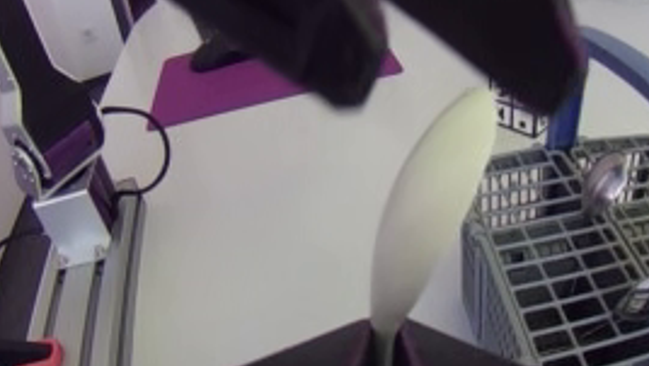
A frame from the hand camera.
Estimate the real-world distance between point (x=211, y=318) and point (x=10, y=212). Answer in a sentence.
That's roughly 1.880m.
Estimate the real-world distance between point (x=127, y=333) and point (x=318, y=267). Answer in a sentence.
That's roughly 0.169m.
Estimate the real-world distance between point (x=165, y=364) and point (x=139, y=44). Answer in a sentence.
That's roughly 0.776m.
